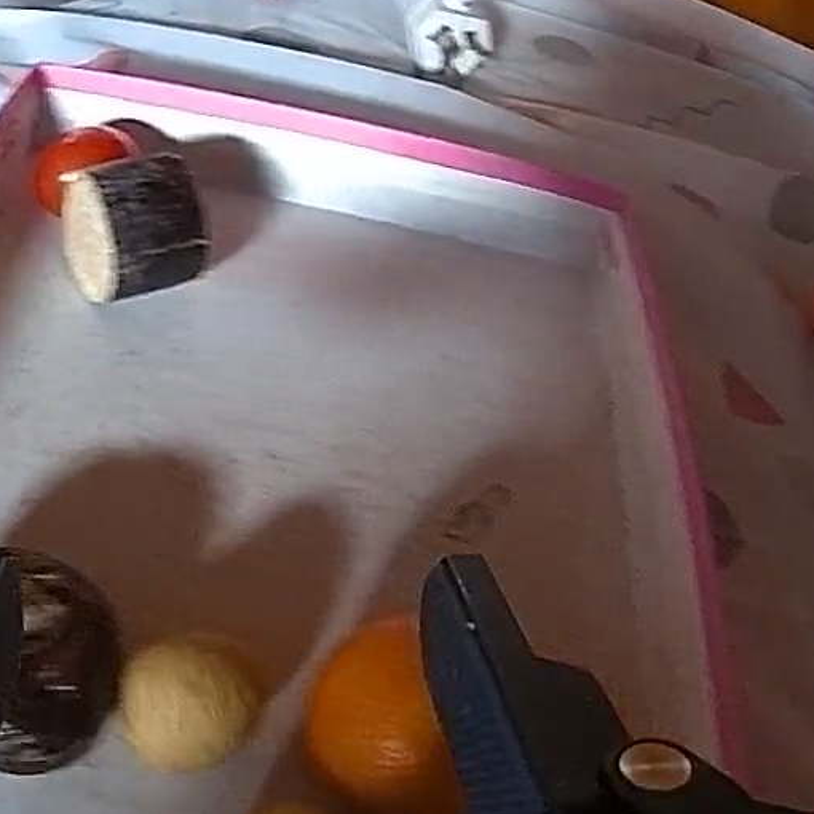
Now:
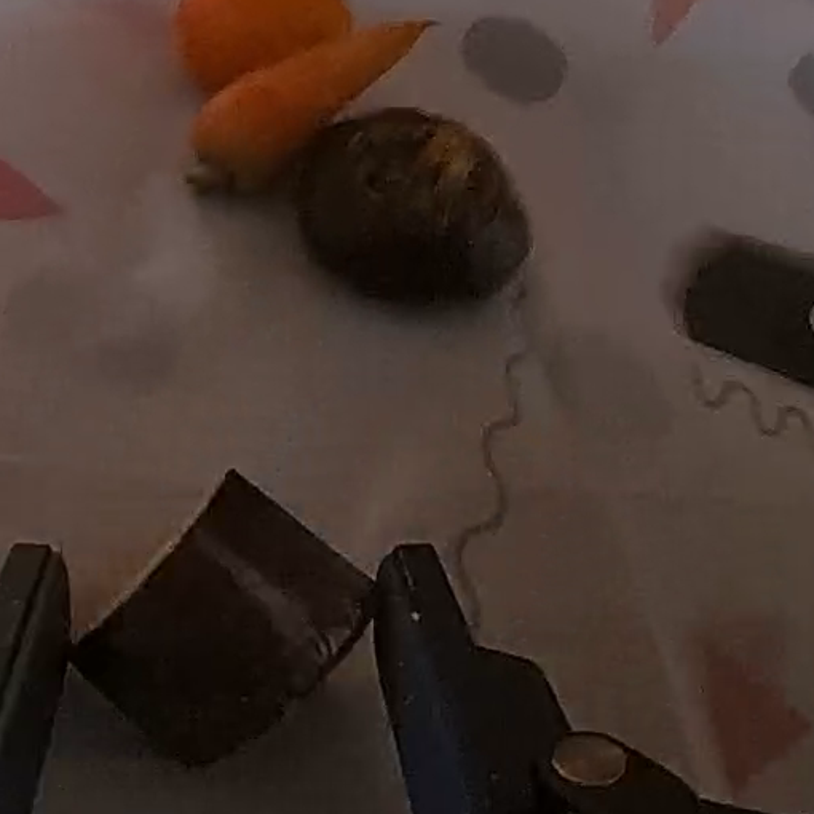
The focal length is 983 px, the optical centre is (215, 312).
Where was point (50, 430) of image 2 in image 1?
[811, 550]
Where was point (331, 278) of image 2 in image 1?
out of view
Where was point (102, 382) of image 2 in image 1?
out of view
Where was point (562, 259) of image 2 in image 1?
out of view
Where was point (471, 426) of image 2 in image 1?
out of view
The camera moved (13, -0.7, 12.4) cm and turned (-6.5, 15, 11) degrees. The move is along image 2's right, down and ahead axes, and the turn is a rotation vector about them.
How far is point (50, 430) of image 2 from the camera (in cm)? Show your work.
Match in image 1: (811, 550)
Lens distortion: too large to triangulate
Depth: about 14.5 cm
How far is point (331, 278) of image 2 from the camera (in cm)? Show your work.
Match in image 1: out of view, so can't triangulate
Depth: about 18.4 cm
